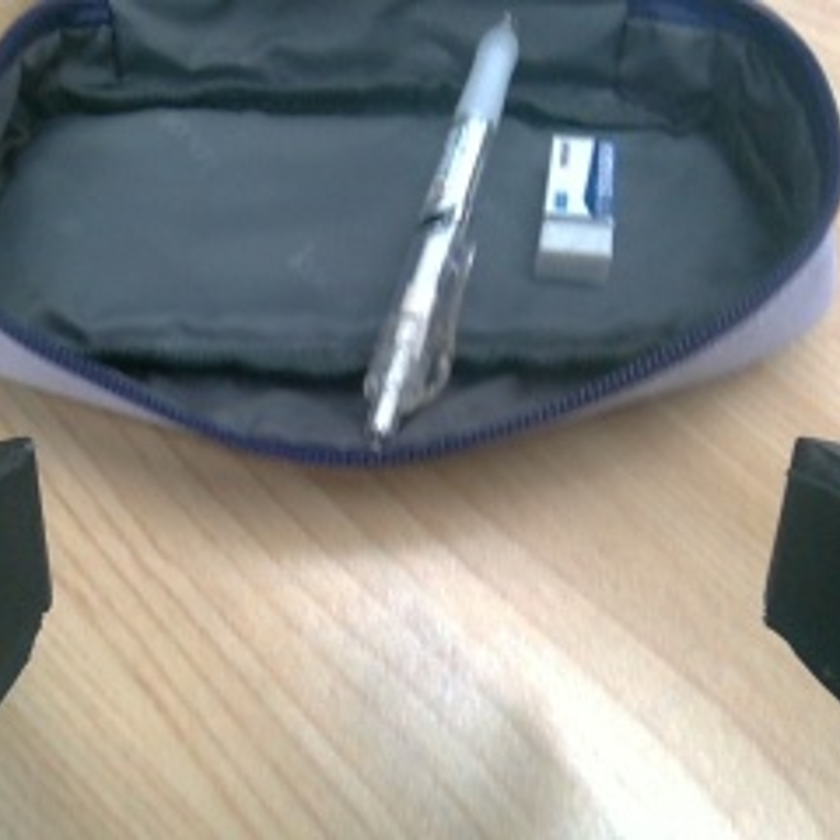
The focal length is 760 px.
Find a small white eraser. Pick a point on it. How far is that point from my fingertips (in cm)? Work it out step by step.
Where the fingertips would meet: pixel (397, 477), depth ≈ 11.2 cm
Small white eraser: pixel (572, 253), depth ≈ 18.2 cm
Forward = object depth − fingertip depth = 18.2 − 11.2 = 7.0 cm
Right of the fingertips ≈ 4.8 cm
Down from the fingertips ≈ -4.9 cm
Straight-line distance = √(forward² + right² + down²) = √(7.0² + 4.8² + (-4.9)²) = 9.8 cm
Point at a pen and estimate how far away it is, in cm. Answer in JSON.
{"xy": [407, 369], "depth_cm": 15.8}
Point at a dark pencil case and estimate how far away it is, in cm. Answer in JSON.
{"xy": [183, 162], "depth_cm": 20.8}
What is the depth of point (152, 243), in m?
0.191
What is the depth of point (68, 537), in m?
0.163
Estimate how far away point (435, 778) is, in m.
0.140
